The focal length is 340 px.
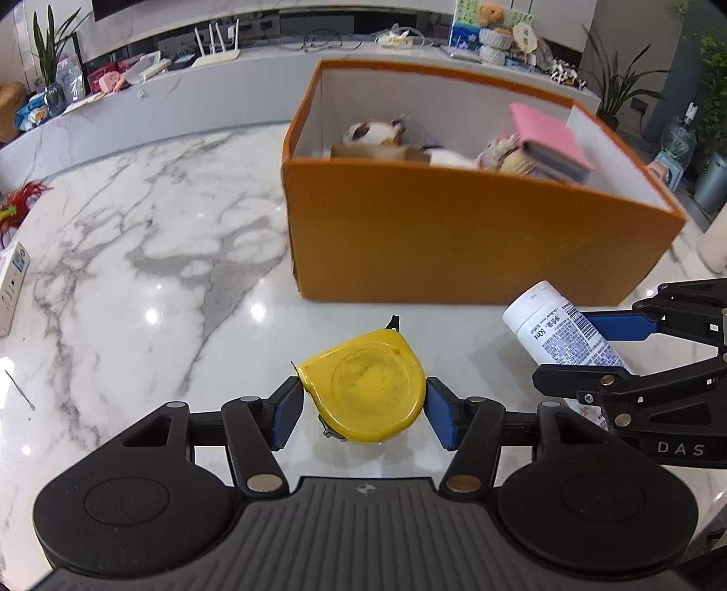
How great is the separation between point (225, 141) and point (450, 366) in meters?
0.376

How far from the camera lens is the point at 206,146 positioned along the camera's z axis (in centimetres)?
36.5

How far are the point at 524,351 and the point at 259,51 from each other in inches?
54.91

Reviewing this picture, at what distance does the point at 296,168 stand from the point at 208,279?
13.8cm

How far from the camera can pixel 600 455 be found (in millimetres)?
61

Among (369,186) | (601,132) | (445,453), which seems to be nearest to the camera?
(369,186)

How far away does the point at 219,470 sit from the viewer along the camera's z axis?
164mm

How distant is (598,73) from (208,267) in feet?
6.523

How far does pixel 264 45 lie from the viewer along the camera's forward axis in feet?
3.440

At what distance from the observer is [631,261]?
0.198 meters

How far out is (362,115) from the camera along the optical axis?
0.309 metres

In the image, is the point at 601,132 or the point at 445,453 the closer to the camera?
the point at 445,453

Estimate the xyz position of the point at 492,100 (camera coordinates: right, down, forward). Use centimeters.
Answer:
(13.1, -21.4, 28.9)

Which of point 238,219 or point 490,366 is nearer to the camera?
point 490,366

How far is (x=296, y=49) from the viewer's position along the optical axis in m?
1.012

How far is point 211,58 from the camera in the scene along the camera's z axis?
37.94 inches

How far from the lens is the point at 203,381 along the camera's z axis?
0.197m

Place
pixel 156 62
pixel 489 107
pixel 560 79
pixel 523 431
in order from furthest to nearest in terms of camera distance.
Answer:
1. pixel 560 79
2. pixel 156 62
3. pixel 489 107
4. pixel 523 431

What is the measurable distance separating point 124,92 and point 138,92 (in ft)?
0.230

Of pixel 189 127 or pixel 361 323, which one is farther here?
pixel 189 127

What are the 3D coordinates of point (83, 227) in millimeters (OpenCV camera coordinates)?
(-318, -89, 278)

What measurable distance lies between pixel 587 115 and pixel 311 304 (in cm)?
34.0

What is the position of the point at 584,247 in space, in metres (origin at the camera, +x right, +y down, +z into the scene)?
(0.143, -0.039, 0.188)
